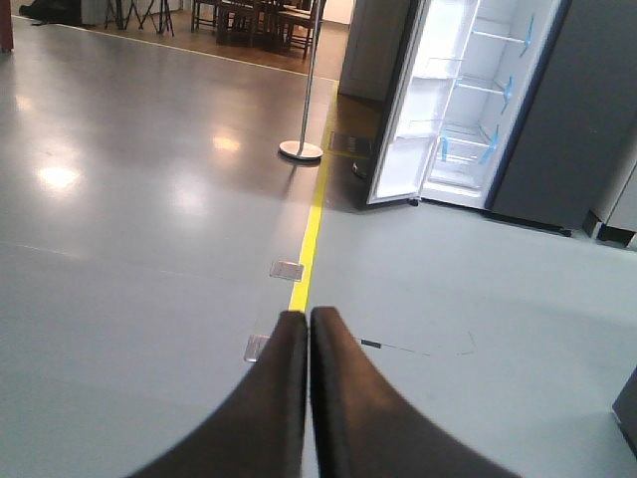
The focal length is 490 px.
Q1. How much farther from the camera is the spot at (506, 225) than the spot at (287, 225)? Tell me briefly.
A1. About 0.38 meters.

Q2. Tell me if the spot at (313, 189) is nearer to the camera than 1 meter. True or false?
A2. false

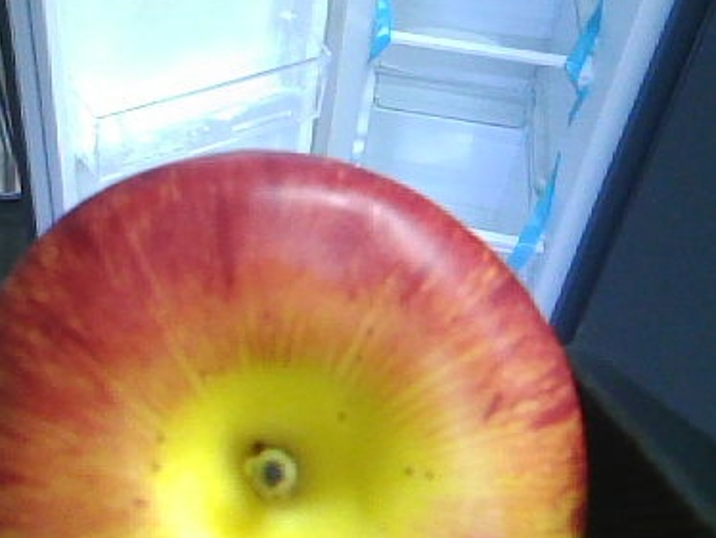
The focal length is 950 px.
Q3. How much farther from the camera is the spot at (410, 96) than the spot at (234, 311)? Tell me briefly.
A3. About 1.61 meters.

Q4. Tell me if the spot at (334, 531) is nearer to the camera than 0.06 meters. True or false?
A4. false

